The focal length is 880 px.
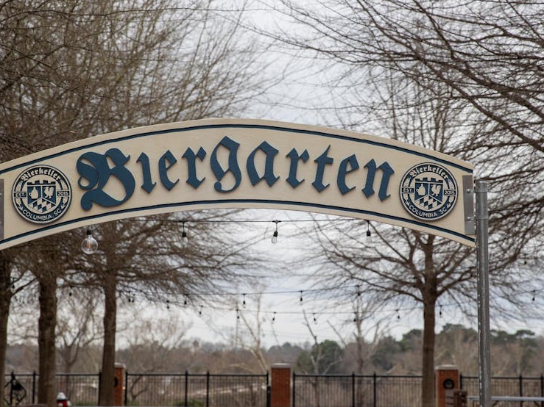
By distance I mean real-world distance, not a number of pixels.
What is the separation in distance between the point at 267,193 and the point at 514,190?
4.04m

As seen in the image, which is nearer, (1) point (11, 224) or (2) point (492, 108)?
(1) point (11, 224)

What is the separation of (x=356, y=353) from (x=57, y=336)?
16.4m

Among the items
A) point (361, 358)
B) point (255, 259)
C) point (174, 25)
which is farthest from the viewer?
point (361, 358)

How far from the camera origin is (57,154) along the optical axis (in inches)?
330

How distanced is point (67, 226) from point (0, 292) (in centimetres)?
964

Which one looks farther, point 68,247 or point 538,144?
point 68,247

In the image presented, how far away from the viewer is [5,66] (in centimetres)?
889

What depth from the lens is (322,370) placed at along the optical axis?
168 feet

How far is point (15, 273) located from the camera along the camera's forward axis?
19263 mm

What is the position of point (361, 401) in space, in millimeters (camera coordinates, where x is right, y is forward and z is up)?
(3175, 31666, -7081)

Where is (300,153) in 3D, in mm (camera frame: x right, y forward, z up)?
(276, 8536, 486)

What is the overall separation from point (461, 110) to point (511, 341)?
159 feet

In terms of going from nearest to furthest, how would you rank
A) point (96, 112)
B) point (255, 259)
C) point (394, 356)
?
point (96, 112), point (255, 259), point (394, 356)

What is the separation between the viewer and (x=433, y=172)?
860cm

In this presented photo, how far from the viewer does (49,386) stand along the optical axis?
62.9 ft

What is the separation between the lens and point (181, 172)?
8.53 metres

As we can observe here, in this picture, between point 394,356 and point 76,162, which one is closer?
point 76,162

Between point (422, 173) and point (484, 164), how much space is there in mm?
3165

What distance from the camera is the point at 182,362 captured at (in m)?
51.0

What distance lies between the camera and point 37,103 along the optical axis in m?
15.9

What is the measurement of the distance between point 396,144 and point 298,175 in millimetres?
987

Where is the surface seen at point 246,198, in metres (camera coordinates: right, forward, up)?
(-0.24, 8.48, 0.05)
